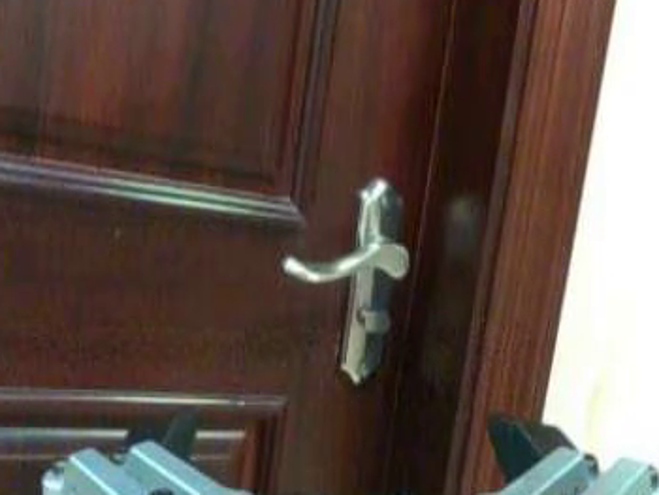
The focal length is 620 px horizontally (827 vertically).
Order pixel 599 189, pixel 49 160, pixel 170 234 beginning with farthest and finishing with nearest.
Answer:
pixel 599 189, pixel 170 234, pixel 49 160

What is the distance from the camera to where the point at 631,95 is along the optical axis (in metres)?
0.514

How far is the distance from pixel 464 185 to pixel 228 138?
193 mm

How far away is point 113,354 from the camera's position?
472mm

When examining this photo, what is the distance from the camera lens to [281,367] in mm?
525

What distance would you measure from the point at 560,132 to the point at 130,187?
0.326m

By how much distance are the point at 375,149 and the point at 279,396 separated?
0.179 m

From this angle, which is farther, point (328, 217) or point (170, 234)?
point (328, 217)

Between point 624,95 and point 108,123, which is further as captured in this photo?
point 624,95

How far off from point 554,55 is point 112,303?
36.3cm

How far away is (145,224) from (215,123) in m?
0.080

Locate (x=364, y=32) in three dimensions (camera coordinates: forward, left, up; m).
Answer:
(0.510, -0.029, 0.135)

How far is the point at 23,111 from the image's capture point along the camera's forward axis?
42.4cm

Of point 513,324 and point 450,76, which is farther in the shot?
point 450,76

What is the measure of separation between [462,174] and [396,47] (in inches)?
3.89

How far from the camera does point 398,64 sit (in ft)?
1.723

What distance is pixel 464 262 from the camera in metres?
0.499

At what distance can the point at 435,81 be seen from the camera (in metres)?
0.538

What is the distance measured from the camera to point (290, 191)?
0.507 meters

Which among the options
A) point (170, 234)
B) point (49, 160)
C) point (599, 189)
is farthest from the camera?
point (599, 189)

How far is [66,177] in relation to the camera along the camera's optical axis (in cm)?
44.1

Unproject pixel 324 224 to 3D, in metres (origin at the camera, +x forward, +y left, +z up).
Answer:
(0.522, 0.004, 0.015)

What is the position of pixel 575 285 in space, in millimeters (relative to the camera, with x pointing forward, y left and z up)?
(522, -207, -23)
